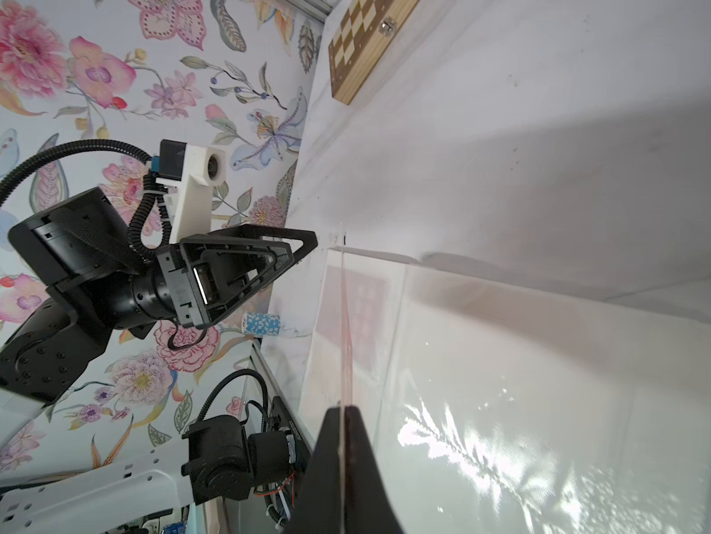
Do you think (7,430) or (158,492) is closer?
(7,430)

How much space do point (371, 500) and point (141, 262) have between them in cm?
26.6

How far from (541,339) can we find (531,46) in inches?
8.09

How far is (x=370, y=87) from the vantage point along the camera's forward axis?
0.431 meters

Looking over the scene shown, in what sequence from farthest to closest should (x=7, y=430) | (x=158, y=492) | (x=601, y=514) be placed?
1. (x=158, y=492)
2. (x=7, y=430)
3. (x=601, y=514)

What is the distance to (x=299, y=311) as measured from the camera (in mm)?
537

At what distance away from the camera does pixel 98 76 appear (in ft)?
1.659

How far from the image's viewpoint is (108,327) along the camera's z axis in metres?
0.263

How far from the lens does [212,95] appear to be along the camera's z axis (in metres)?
0.604

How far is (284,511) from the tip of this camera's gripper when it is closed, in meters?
0.495

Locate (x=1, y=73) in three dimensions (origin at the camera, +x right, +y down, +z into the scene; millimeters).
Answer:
(-575, -291, 441)

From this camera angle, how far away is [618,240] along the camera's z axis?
176mm

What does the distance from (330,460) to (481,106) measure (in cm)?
28.4

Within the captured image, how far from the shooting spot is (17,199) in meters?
0.477

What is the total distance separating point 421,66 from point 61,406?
83.5cm

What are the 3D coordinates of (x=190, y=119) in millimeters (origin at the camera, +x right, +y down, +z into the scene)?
(-344, -286, 593)

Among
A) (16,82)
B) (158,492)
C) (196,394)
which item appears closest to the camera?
(158,492)

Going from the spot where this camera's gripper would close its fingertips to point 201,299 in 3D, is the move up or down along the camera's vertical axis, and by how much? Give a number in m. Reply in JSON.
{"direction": "up", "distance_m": 0.026}

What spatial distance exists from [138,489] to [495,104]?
0.529 m

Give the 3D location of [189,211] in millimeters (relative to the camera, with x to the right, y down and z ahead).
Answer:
(-141, -44, 243)

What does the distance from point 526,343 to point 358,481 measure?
6.88 inches

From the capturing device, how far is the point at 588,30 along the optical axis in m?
0.201

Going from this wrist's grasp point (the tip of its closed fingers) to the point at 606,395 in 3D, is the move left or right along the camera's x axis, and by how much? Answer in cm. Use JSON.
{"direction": "right", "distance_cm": 13.8}

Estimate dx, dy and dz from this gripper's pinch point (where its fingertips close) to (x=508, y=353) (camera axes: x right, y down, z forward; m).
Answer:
(0.108, 0.007, 0.115)

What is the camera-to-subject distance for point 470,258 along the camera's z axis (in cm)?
25.3

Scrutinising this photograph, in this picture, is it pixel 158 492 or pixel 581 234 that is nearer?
pixel 581 234

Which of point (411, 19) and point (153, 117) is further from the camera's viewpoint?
point (153, 117)
